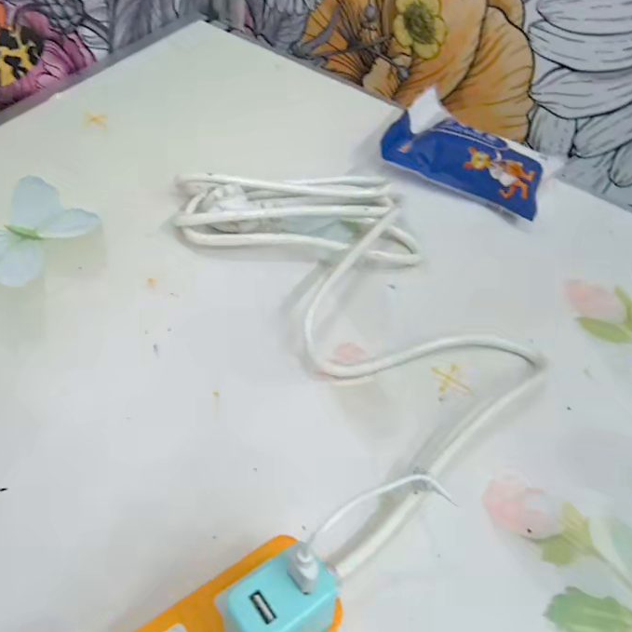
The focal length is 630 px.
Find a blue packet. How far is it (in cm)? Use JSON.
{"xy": [431, 143], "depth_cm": 52.5}
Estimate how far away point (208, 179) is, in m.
0.468
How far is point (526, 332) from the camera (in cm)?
44.4
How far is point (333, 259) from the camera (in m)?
0.474
